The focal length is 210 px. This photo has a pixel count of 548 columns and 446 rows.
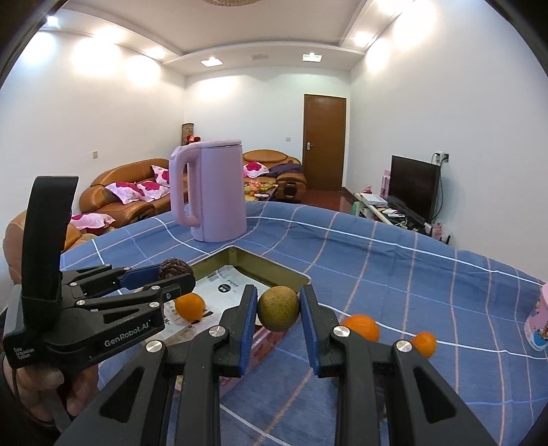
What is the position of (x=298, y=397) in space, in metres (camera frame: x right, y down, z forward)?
(0.020, 0.149, 0.153)

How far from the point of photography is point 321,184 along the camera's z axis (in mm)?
4285

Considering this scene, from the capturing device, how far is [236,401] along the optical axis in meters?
0.15

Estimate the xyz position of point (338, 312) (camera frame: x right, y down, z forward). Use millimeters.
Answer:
(82, 101, 258)

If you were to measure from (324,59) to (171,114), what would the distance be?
3166mm

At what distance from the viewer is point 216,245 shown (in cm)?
42.9

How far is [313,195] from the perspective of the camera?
391.2cm

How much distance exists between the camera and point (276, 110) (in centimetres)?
369.6

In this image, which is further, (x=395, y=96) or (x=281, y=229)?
(x=395, y=96)

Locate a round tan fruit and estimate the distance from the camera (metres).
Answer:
[278, 308], 0.107 metres

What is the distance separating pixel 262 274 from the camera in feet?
1.02

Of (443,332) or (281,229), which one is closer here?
(443,332)

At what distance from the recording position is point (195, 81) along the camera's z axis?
3449 mm

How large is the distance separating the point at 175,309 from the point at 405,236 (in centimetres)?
39.7

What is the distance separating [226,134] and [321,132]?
1.96 m

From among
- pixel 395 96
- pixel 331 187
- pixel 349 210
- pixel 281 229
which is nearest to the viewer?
pixel 281 229

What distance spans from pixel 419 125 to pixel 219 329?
7.153 feet

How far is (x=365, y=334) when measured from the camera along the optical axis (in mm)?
188
